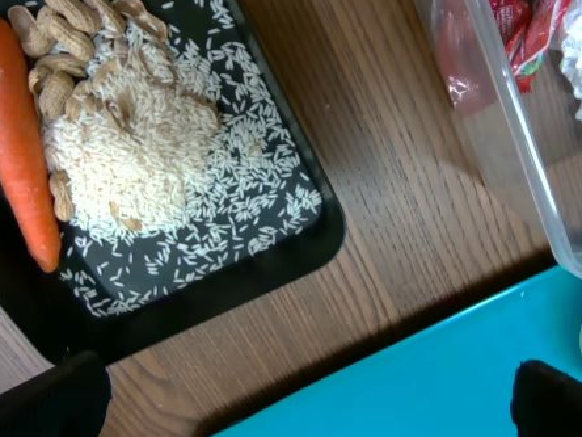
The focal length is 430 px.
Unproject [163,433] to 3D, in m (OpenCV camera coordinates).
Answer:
(-0.093, 0.157, 0.312)

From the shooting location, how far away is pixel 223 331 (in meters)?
0.285

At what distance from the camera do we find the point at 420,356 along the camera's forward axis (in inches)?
11.24

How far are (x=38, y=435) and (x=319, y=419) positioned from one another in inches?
10.27

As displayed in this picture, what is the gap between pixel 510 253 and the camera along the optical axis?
0.265 m

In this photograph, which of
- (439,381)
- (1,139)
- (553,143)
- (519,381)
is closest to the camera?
(519,381)

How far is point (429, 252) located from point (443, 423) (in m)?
0.136

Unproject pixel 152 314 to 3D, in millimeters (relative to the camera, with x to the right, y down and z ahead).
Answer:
(-86, 60, 269)

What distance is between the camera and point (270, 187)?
0.820 ft

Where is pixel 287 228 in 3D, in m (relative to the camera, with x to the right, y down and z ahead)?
(-0.002, 0.006, 0.259)

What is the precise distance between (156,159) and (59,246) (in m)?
0.082

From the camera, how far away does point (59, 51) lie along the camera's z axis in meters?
0.224

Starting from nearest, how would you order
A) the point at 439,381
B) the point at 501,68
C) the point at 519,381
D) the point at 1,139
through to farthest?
1. the point at 519,381
2. the point at 501,68
3. the point at 1,139
4. the point at 439,381

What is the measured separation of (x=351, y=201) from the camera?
0.256 metres

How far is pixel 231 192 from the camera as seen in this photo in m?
0.251

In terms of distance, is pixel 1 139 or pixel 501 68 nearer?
pixel 501 68

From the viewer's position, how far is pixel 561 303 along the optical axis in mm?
271

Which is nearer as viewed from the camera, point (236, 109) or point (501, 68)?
point (501, 68)

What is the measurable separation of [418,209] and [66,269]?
0.219 m

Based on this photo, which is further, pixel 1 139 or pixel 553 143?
pixel 553 143

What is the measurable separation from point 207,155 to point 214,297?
0.085 m

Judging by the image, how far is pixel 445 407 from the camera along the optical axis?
0.298m

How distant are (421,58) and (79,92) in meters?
0.182
